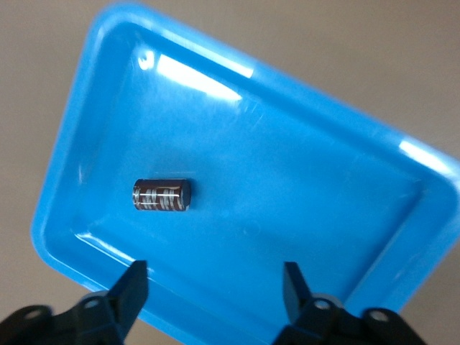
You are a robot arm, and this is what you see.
The capacitor is on the left or the right of the end effector? left
With 20 cm more along my pointing direction, would I still be short of the capacitor? no
